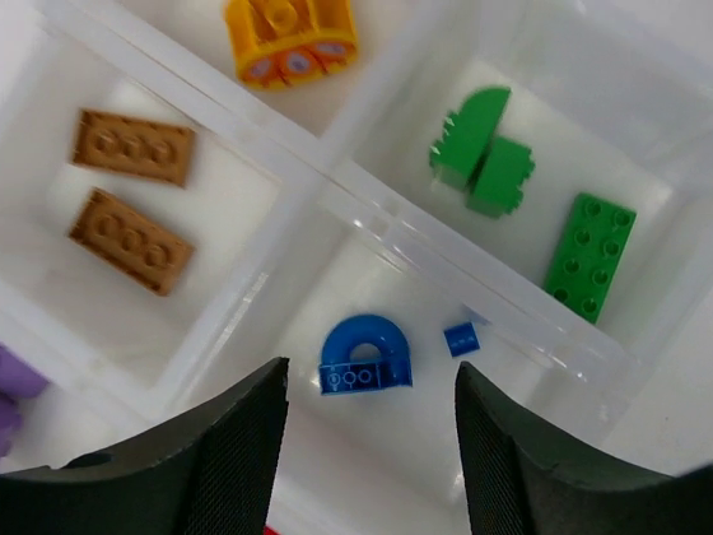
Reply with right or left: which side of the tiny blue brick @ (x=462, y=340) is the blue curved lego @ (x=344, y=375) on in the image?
left

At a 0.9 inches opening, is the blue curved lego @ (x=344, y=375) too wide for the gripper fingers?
yes

